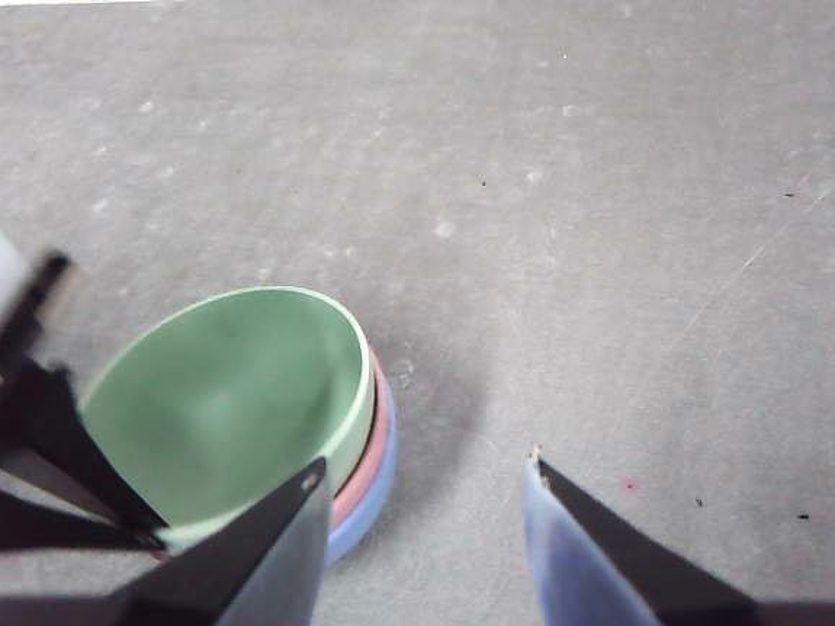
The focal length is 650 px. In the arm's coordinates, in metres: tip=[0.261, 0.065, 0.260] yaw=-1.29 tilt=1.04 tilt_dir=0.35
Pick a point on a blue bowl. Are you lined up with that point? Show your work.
Blue bowl: pixel (368, 509)
Going straight down, the gripper lands: below the image
Offset right in the image ≈ -0.048 m
Offset up in the image ≈ 0.070 m
Image right, in the arm's axes = (cos(yaw), sin(yaw)) = (cos(-1.29), sin(-1.29)) = (0.277, -0.961)
Image up, in the arm's axes = (-sin(yaw), cos(yaw)) = (0.961, 0.277)
Move = offset right × image right + offset up × image up = -0.048 × (0.277, -0.961) + 0.070 × (0.961, 0.277) = (0.054, 0.066) m
Goal = tip + move = (0.261, 0.065) + (0.054, 0.066) = (0.315, 0.131) m
Length of the move = √(0.054² + 0.066²) = 0.085 m
Lined up (within 0.02 m)? 0.085 ≥ 0.02, so no
